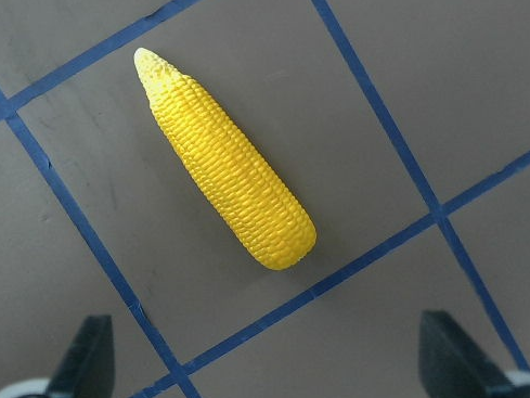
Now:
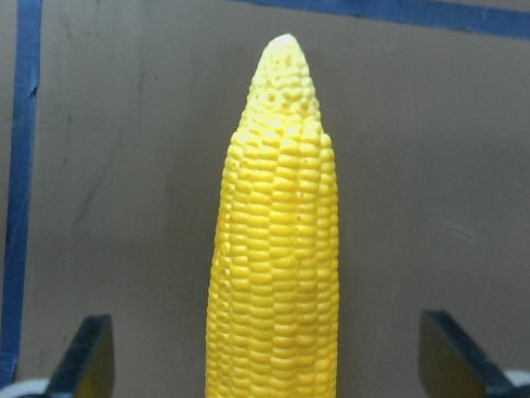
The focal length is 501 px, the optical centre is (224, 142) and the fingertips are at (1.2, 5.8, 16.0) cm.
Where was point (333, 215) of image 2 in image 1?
[212, 102]
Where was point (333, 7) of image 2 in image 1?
[150, 25]
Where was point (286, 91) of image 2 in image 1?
[155, 69]
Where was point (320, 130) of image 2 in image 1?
[180, 74]
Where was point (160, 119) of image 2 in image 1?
[115, 129]
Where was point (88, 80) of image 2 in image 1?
[70, 139]
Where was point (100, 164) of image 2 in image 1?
[105, 172]
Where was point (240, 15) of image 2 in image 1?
[114, 58]
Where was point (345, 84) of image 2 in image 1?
[180, 51]
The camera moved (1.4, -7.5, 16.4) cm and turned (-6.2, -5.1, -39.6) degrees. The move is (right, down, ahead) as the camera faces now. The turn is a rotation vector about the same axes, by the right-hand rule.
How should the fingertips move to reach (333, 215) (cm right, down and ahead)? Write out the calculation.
Same point in image 1: (212, 102)
Lens distortion: small
Without the rotation = (212, 102) rotated by (6.2, 5.1, 39.6) degrees = (300, 67)
Disparity in y = 67 − 215 = -148 px
Pixels from centre = 67 − 142 = -75 px
Depth = (focal length × move down − pixels from centre × move ahead) ÷ disparity = (501 × (-7.5) − (-75) × 16.4) ÷ (-148) = (-3757.5 − (-1230)) ÷ (-148) = -2527.5 ÷ (-148) = 17.1 cm
Right of the camera = (x − centre x) × depth ÷ focal length = (333 − 224) × 17.1 ÷ 501 = 3.7 cm
Down from the camera = (y − centre y) × depth ÷ focal length = (215 − 142) × 17.1 ÷ 501 = 2.5 cm
From the fingertips = (right, down, depth) − fingertips = (3.7, 2.5, 17.1) − (1.2, 5.8, 16.0) = (2.5, -3.3, 1.1) cm
Between the fingers? no
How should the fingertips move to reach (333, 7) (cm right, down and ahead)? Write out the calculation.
Same point in image 1: (150, 25)
Lens distortion: small
Without the rotation = (150, 25) rotated by (6.2, 5.1, 39.6) degrees = (303, -36)
Disparity in y = -36 − 7 = -43 px
Pixels from centre = -36 − 142 = -178 px
Depth = (focal length × move down − pixels from centre × move ahead) ÷ disparity = (501 × (-7.5) − (-178) × 16.4) ÷ (-43) = (-3757.5 − (-2919.2)) ÷ (-43) = -838.3 ÷ (-43) = 19.5 cm
Right of the camera = (x − centre x) × depth ÷ focal length = (333 − 224) × 19.5 ÷ 501 = 4.2 cm
Down from the camera = (y − centre y) × depth ÷ focal length = (7 − 142) × 19.5 ÷ 501 = -5.3 cm
From the fingertips = (right, down, depth) − fingertips = (4.2, -5.3, 19.5) − (1.2, 5.8, 16.0) = (3.0, -11.1, 3.5) cm
Between the fingers? no
